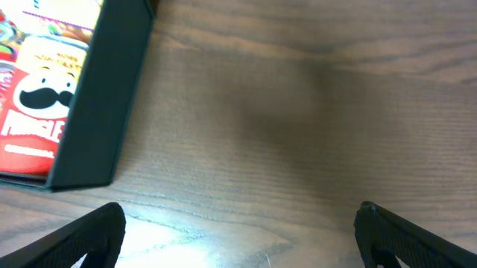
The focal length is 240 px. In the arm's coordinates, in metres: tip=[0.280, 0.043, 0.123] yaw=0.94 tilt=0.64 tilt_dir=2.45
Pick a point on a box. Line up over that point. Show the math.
Box: at (83, 140)
Where the gripper would land: (229, 200)
Gap right in the picture ~ -0.108 m
Gap up in the picture ~ 0.045 m
Picture right, in the arm's axes = (cos(yaw), sin(yaw)) = (cos(0.94), sin(0.94)) = (0.590, 0.808)
Picture up, in the arm's axes = (-sin(yaw), cos(yaw)) = (-0.808, 0.590)
Move = gap right * picture right + gap up * picture up = -0.108 * (0.590, 0.808) + 0.045 * (-0.808, 0.590) = (-0.100, -0.061) m
Goal = tip + move = (0.280, 0.043) + (-0.100, -0.061) = (0.180, -0.018) m
Distance to move = sqrt((-0.100)**2 + (-0.061)**2) = 0.117 m
Lined up to begin with (within 0.02 m)? 0.117 >= 0.02, so no
